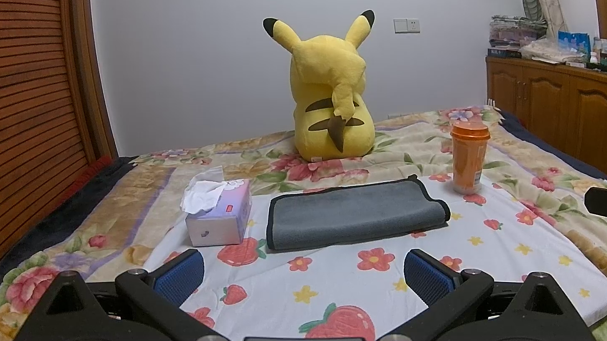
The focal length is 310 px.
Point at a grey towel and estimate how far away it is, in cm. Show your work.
Location: (356, 215)
Endpoints: (266, 227), (443, 200)
Apparent size = sqrt((443 - 266)^2 + (227 - 200)^2) = 179 px
Real size: about 30.0 cm
Depth = focal length * real size / apparent size = 310 * 30.0 / 179 = 52.0 cm
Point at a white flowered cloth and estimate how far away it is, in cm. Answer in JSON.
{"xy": [513, 259], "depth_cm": 36.7}
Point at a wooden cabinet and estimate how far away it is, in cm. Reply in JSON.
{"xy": [563, 116], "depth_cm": 115.9}
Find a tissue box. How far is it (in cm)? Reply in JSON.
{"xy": [220, 215], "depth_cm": 48.5}
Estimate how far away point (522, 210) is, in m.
0.480
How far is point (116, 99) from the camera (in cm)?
170.2
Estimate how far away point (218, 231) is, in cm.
49.1
